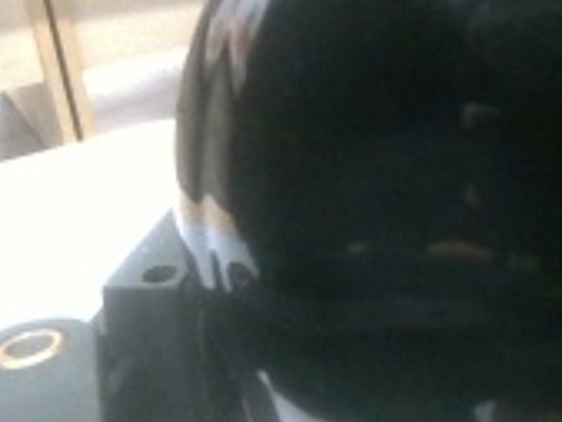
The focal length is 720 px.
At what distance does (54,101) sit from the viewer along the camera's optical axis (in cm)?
151.3

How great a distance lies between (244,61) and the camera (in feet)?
0.216

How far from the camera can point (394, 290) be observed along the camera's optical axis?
0.207 feet

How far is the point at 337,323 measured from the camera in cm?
6.8

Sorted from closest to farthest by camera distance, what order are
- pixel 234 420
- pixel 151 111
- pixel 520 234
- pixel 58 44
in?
pixel 520 234 → pixel 234 420 → pixel 58 44 → pixel 151 111

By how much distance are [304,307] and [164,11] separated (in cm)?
154.9

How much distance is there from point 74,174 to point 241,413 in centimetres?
34.5

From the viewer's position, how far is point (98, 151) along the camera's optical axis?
17.31 inches

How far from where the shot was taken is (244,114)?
67 mm

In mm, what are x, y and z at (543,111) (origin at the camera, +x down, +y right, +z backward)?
(-8, 20, -52)

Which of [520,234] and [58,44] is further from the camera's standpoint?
[58,44]

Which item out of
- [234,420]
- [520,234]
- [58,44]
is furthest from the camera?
[58,44]

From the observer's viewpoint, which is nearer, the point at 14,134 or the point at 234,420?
the point at 234,420

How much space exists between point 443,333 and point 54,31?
4.866ft

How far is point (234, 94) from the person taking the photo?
2.65 inches

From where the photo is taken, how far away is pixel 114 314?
0.082 m

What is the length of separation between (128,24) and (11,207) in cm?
119.3

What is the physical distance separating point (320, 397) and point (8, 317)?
25.3 centimetres

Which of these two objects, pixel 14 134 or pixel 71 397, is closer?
pixel 71 397

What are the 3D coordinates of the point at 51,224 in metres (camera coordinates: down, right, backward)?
(0.005, -0.105, -0.373)

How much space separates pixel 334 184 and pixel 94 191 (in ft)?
1.158

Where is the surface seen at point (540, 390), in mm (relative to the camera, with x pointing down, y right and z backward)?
(16, 22, -61)

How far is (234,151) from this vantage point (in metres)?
0.069
